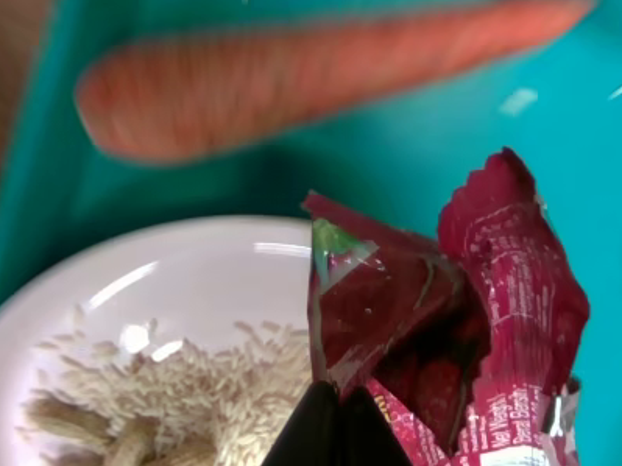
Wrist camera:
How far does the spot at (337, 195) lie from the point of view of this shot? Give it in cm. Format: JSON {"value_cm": 15.0}
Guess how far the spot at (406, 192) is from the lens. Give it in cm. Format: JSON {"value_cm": 15.0}
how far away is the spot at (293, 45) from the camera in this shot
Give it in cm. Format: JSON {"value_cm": 11.6}
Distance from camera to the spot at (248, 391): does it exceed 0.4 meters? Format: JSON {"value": false}
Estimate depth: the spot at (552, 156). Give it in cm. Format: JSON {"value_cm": 14.8}
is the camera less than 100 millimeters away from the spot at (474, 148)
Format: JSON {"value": false}
